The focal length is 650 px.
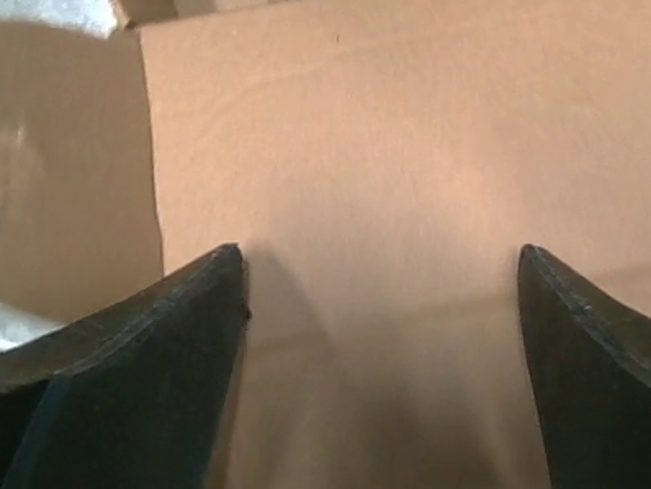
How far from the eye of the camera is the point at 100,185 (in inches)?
5.83

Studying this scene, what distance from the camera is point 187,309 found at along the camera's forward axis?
4.60 inches

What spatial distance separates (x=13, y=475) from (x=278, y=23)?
0.422 feet

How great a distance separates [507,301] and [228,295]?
0.211ft

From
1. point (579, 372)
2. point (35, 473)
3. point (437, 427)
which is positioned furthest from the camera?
point (437, 427)

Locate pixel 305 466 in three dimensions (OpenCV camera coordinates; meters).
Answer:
(-0.004, 0.049, 0.149)

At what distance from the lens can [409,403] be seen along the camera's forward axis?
0.149 metres

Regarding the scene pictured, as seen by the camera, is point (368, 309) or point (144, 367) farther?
point (368, 309)

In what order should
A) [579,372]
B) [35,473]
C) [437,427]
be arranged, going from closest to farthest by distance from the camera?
[35,473]
[579,372]
[437,427]

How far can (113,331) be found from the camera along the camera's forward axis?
0.099 m

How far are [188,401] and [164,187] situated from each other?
0.063m

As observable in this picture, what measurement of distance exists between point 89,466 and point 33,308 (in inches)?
2.16

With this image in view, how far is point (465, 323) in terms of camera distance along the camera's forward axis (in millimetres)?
151

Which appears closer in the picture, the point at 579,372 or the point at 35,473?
the point at 35,473

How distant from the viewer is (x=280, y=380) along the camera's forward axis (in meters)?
0.153

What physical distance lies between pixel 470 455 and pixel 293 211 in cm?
7.0

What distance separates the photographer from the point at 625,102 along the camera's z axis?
155mm

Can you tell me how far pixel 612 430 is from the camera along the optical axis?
0.268 feet

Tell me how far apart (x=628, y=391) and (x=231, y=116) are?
11.9 centimetres

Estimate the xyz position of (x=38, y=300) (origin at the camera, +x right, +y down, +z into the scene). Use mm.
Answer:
(-55, 10, 132)

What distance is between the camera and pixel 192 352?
0.120 metres

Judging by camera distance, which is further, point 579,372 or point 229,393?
point 229,393

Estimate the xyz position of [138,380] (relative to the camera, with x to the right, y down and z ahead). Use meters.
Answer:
(-0.026, 0.019, 0.098)
